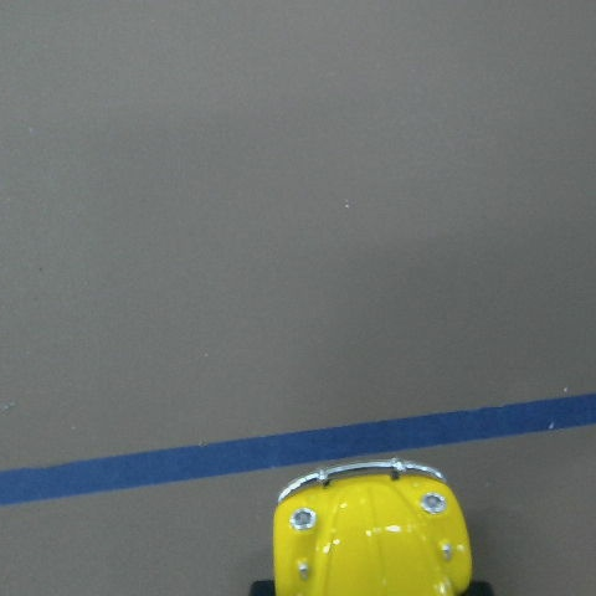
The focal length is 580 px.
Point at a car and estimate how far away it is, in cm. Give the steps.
Pixel: (361, 528)
Endpoints: (273, 527), (466, 527)
Span in the image = 466 − 273 = 193 px
True span ≈ 4.7 cm
Distance from the camera = focal length × true span ÷ span in the image = 580 × 4.7 ÷ 193 = 14.1 cm
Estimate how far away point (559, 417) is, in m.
0.194
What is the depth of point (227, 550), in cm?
17.6
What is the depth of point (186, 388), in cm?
18.6
